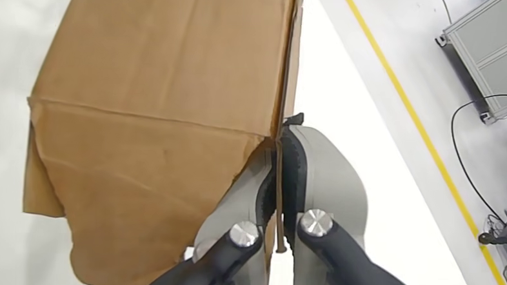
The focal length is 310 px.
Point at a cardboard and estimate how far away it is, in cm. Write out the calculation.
Location: (170, 69)
Edges: (47, 55), (260, 146)
Apparent size = √((260 - 47)² + (146 - 55)²) = 232 px
True size ≈ 7.8 cm
Depth = focal length · true size / apparent size = 310 · 7.8 / 232 = 10.4 cm
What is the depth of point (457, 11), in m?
3.850
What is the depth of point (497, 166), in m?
2.666
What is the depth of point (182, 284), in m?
0.071
